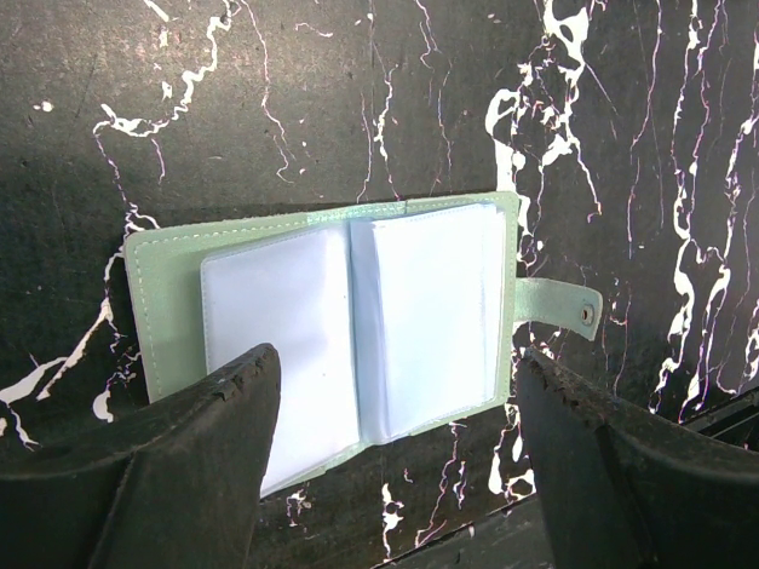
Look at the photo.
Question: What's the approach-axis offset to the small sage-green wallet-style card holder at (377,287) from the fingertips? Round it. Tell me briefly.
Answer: 5 centimetres along the approach axis.

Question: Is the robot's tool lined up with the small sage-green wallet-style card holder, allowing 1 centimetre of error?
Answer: No.

